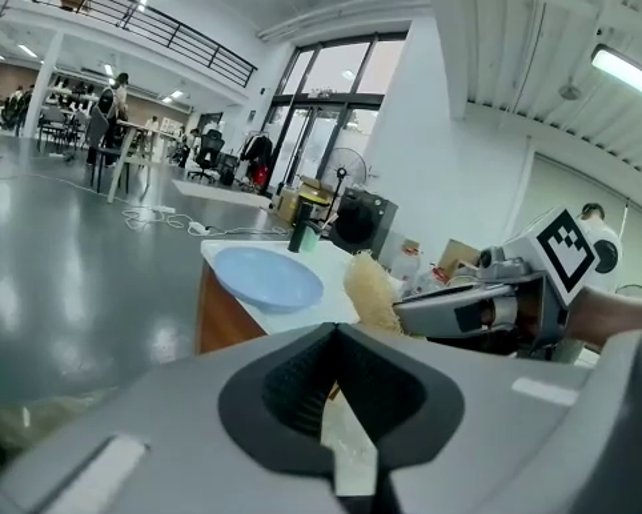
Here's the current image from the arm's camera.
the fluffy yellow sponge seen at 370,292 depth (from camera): 158 millimeters
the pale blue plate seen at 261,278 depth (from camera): 467 millimeters
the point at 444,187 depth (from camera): 2357 millimeters
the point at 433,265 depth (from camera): 2349 millimeters
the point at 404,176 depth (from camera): 2653 millimeters
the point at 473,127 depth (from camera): 1972 millimeters
